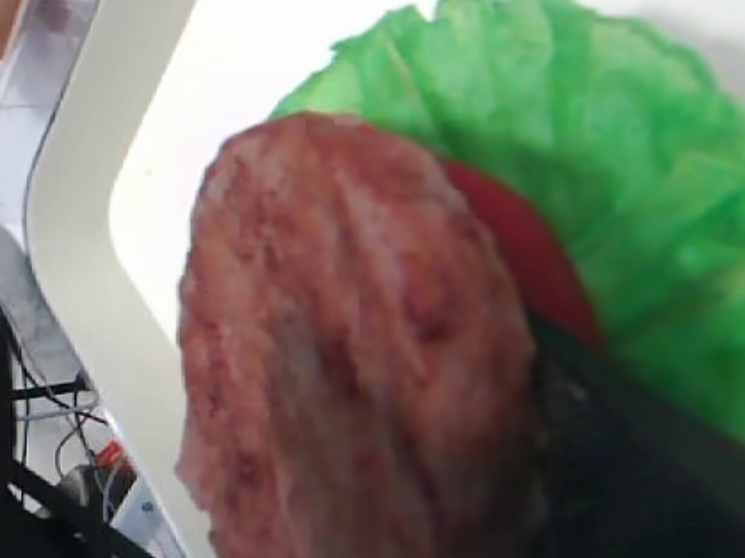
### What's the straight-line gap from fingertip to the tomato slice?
About 4.7 centimeters

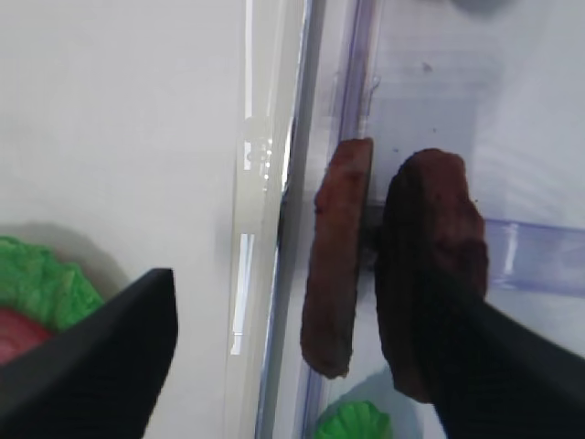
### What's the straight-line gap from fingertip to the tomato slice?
About 14.2 centimeters

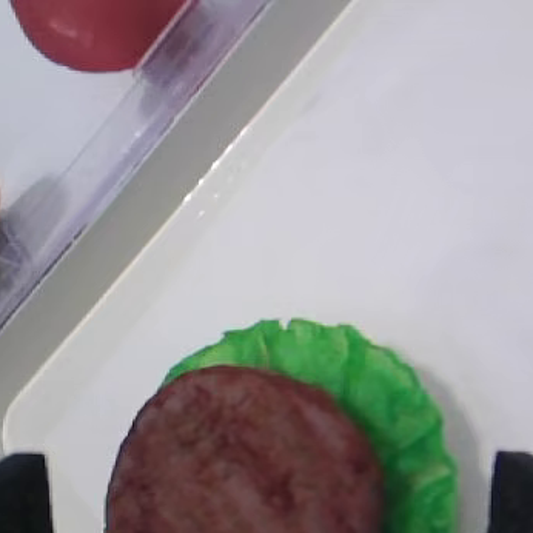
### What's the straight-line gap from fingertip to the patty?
About 9.1 centimeters

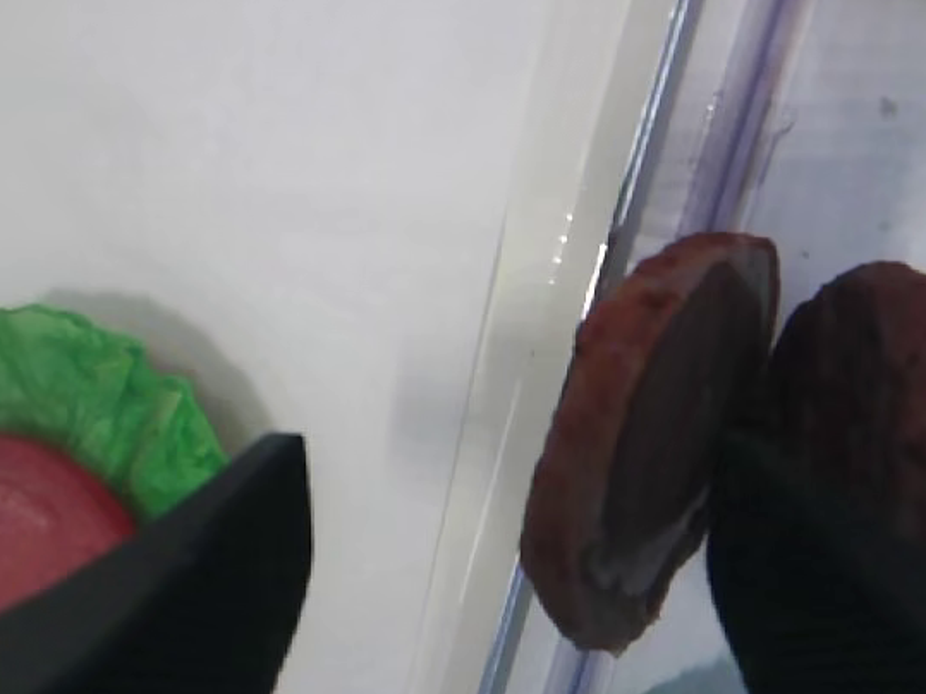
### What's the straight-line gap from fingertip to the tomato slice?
About 13.5 centimeters

